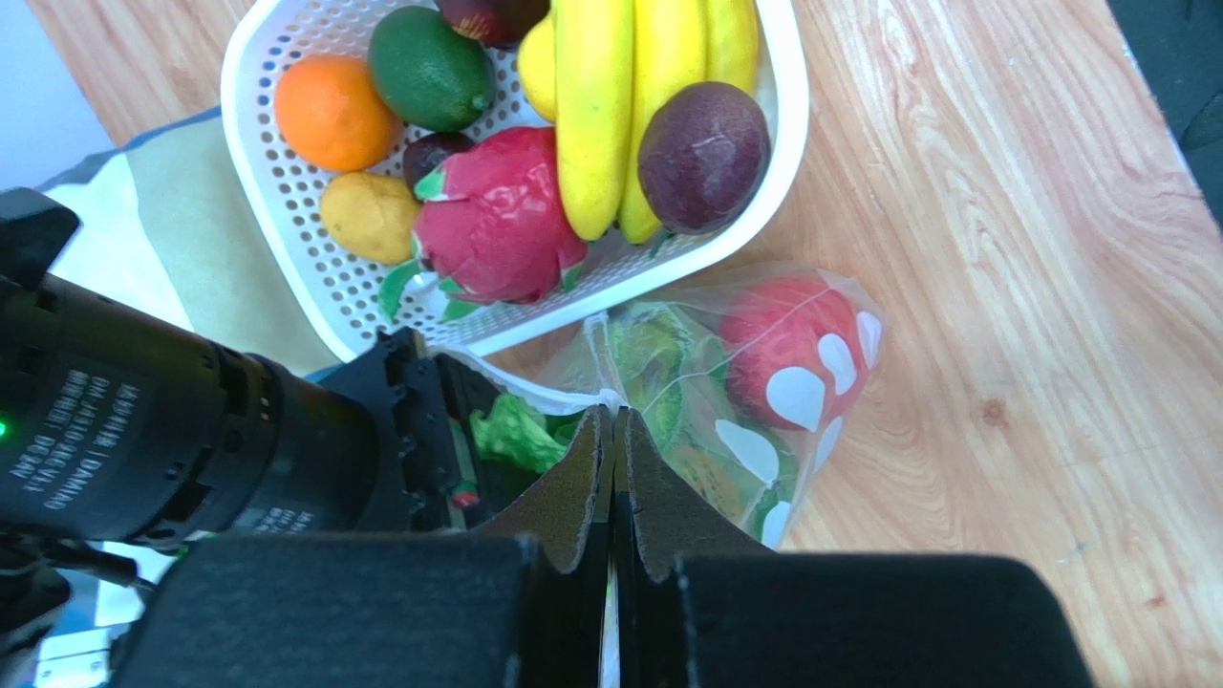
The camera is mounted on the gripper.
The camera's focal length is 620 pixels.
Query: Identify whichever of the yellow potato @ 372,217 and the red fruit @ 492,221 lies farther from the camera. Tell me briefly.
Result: The yellow potato, I'd say.
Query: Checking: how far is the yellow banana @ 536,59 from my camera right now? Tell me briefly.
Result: Somewhere near 305 mm.
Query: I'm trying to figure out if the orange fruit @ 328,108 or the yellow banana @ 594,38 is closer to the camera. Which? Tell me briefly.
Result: The yellow banana, I think.
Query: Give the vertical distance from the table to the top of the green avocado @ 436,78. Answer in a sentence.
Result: It reaches 69 mm.
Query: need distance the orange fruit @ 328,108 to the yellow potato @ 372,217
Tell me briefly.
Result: About 71 mm, straight-line.
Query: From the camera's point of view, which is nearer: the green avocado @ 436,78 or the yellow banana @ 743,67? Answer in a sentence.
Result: The nearer one is the yellow banana.
